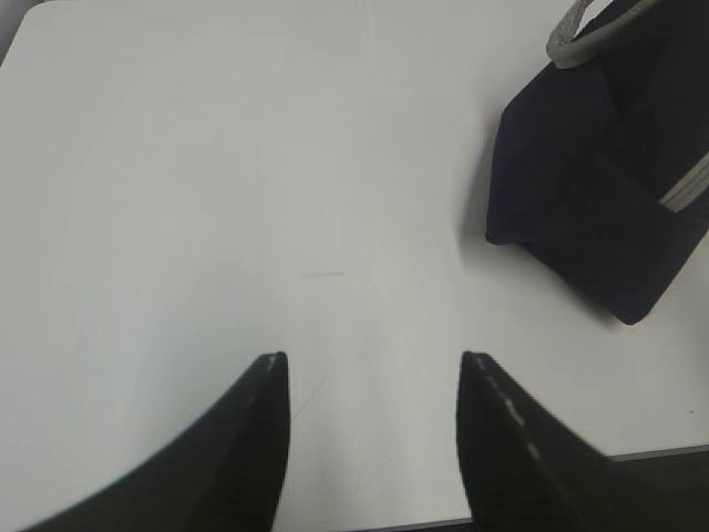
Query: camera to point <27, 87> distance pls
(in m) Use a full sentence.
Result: The camera sees point <27, 87> at a depth of 0.538 m.
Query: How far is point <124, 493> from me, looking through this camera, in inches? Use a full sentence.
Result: Seen from the camera, point <124, 493> lies at a depth of 2.7 in.
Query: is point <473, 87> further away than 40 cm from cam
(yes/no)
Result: yes
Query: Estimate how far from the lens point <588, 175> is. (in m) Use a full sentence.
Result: Point <588, 175> has a depth from the camera of 0.301 m.
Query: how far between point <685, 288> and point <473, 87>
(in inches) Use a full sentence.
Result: Between point <685, 288> and point <473, 87>, the distance is 10.9 in.
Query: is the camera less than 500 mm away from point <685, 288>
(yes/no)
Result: yes
